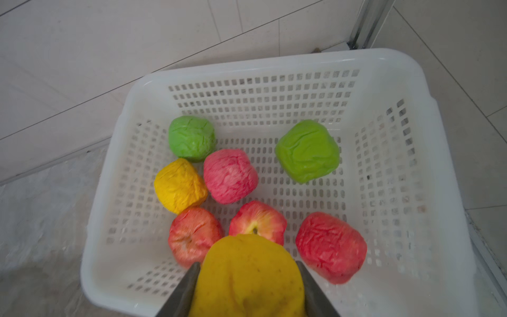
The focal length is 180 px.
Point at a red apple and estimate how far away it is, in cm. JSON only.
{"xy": [257, 219], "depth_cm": 20.8}
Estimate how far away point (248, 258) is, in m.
0.08
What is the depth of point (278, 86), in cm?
23.9
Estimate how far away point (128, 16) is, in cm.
22.4
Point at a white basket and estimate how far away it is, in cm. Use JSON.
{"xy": [389, 189], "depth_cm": 20.0}
